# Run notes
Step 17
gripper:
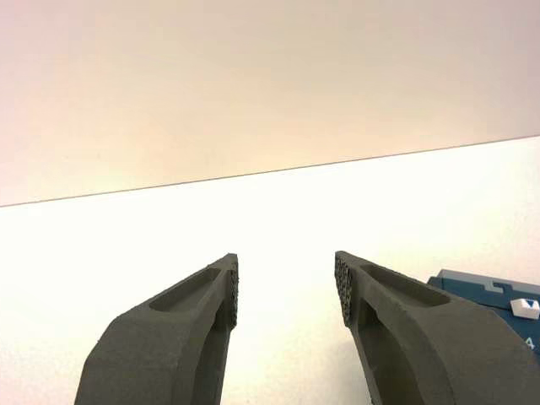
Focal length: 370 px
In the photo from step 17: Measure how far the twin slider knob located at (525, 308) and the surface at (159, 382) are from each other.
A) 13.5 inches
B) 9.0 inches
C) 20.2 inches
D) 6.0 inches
A) 13.5 inches
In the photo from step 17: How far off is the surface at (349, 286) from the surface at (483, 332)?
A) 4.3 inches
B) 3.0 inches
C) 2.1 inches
C) 2.1 inches
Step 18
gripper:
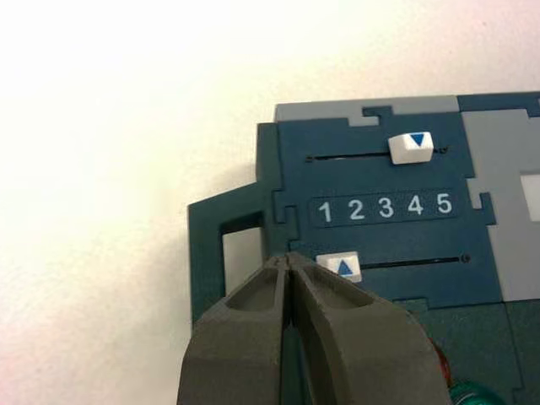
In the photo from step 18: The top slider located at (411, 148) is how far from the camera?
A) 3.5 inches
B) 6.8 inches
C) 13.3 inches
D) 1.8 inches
B) 6.8 inches
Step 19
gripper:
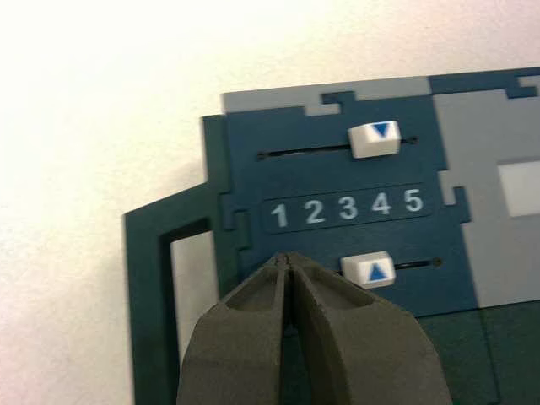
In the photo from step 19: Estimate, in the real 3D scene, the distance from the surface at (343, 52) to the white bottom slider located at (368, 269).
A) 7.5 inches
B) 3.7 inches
A) 7.5 inches
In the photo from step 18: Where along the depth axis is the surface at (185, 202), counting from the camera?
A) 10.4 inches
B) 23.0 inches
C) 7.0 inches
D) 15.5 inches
A) 10.4 inches
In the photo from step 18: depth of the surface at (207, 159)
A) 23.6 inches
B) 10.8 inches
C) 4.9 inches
B) 10.8 inches
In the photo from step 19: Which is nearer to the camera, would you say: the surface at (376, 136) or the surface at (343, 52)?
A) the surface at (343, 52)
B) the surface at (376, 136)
B) the surface at (376, 136)
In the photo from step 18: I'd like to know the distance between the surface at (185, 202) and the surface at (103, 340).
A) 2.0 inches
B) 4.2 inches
B) 4.2 inches
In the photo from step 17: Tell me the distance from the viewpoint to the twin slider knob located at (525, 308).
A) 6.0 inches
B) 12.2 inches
B) 12.2 inches
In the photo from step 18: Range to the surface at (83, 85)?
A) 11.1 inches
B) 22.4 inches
A) 11.1 inches
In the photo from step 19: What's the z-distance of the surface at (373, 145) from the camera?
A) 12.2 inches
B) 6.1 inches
B) 6.1 inches
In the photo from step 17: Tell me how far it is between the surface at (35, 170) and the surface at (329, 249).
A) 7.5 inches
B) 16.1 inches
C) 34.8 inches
B) 16.1 inches
